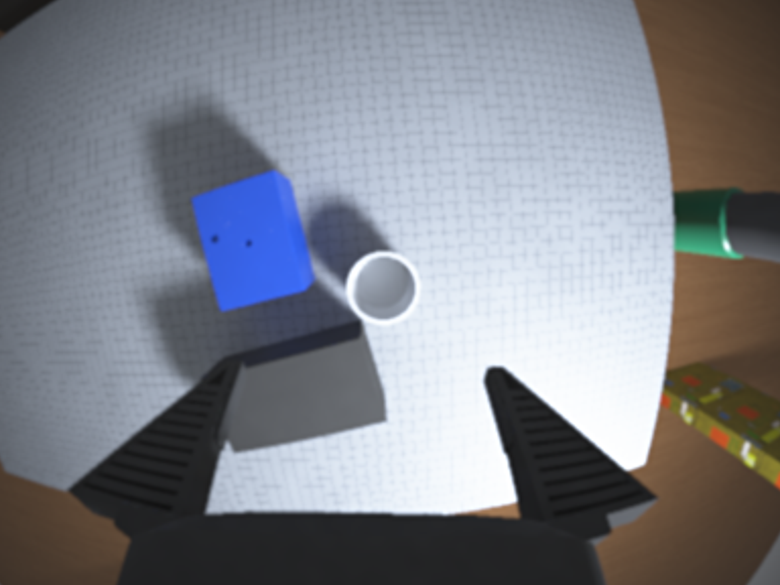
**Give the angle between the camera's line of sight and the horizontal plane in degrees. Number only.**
80

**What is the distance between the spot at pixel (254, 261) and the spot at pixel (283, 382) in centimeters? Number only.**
9.6

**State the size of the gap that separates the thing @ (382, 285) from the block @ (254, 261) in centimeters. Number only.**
3.0

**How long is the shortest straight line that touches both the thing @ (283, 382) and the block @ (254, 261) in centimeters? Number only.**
4.5

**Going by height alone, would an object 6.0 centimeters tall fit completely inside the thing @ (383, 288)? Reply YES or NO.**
NO

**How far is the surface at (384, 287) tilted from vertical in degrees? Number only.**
90

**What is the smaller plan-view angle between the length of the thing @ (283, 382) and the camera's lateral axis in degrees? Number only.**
16

